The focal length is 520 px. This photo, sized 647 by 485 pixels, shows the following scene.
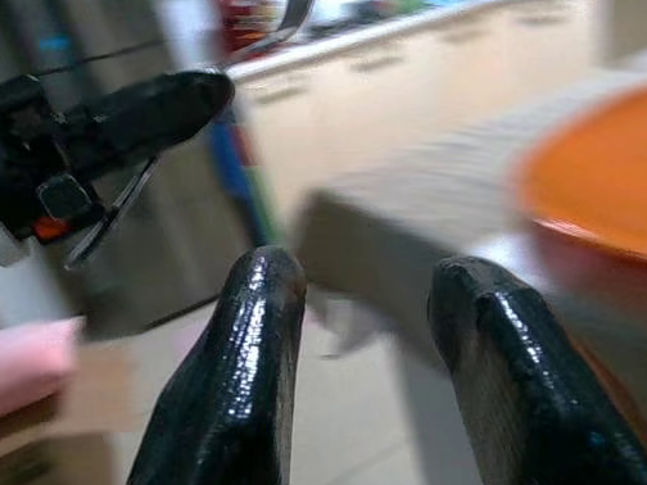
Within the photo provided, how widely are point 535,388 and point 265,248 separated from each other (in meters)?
0.05

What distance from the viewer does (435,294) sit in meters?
0.10

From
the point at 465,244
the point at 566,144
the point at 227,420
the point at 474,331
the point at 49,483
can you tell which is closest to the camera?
the point at 227,420

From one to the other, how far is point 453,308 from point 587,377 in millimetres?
29

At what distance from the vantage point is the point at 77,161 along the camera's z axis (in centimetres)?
20.9

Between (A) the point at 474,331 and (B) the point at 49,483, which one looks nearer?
(A) the point at 474,331

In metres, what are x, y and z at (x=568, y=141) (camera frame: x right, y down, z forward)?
(0.153, -0.063, 0.324)

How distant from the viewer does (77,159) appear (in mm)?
209

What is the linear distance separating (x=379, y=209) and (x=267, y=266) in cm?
25.4

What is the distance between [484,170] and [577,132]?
0.206ft

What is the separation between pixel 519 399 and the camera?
2.54 inches

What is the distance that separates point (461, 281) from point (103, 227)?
182 millimetres

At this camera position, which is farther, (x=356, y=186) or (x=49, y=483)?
(x=49, y=483)

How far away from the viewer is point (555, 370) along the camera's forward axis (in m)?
0.06

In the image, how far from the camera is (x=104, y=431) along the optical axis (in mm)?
863

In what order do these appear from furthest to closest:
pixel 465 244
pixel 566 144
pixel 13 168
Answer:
pixel 566 144 → pixel 465 244 → pixel 13 168

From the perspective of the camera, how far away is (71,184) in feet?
0.67

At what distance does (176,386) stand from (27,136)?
0.18 m

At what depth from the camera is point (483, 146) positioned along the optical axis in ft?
1.33

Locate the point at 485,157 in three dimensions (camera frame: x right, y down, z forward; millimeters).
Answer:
(120, -63, 384)

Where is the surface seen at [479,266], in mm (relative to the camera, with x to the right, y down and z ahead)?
(27, 4, 89)

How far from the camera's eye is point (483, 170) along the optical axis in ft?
1.20

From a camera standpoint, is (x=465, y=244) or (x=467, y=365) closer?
(x=467, y=365)
